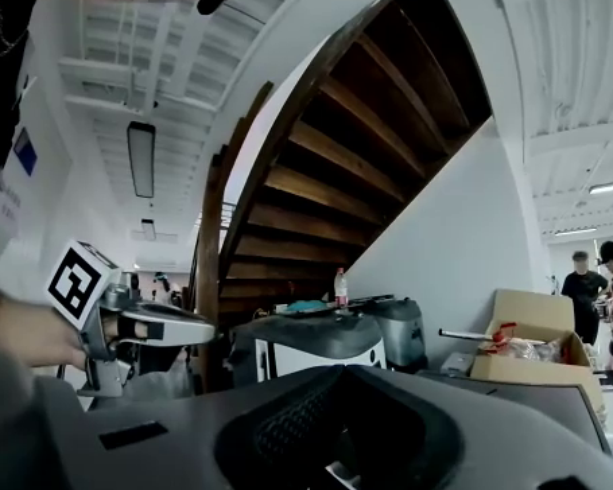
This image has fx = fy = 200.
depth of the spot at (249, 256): 152 cm.
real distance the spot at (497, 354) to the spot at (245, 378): 114 cm.
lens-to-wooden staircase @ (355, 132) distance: 111 cm.
